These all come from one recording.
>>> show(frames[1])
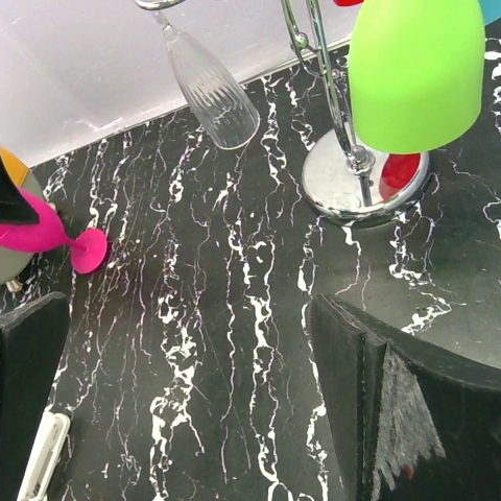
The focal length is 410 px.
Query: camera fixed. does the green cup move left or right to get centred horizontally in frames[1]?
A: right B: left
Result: B
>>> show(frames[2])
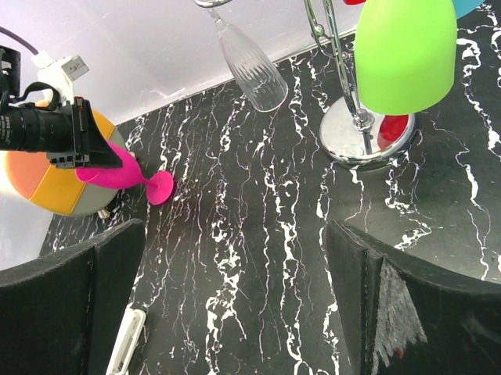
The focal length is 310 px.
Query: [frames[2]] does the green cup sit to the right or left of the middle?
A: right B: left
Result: A
